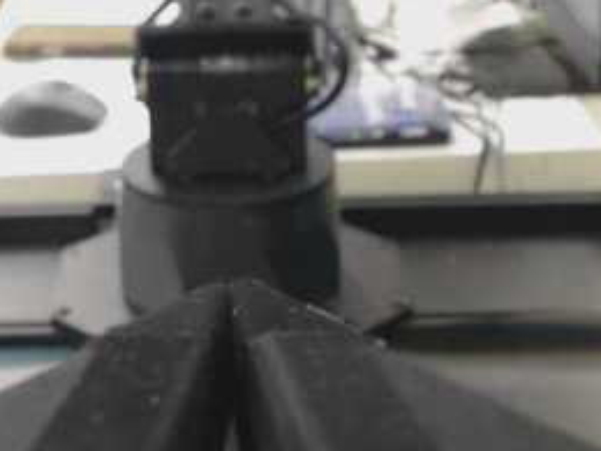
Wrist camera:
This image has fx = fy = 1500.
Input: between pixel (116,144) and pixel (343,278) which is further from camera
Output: pixel (116,144)
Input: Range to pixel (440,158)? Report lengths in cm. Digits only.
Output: 112.2
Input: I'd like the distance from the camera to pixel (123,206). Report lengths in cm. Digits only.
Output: 77.9
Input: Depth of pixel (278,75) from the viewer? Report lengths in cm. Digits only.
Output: 72.2
